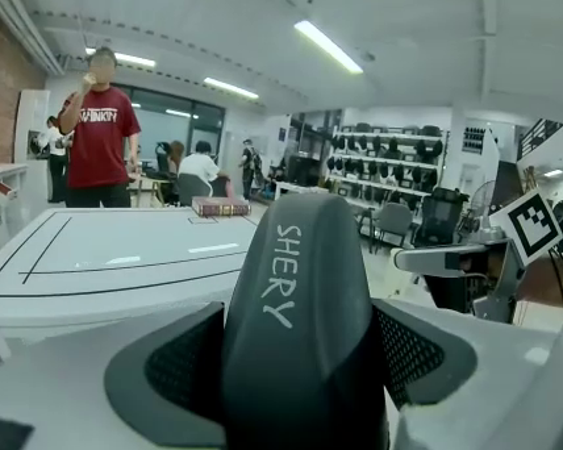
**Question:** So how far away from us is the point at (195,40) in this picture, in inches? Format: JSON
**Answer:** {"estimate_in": 89.7}

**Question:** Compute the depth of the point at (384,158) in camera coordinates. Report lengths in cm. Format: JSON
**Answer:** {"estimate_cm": 281.0}

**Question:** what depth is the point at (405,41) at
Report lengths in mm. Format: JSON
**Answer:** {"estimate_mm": 1509}

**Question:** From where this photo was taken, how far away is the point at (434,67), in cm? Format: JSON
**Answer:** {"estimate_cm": 176.6}

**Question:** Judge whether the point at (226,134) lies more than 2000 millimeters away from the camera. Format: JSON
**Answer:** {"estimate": true}

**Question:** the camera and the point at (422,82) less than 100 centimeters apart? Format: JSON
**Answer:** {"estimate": false}

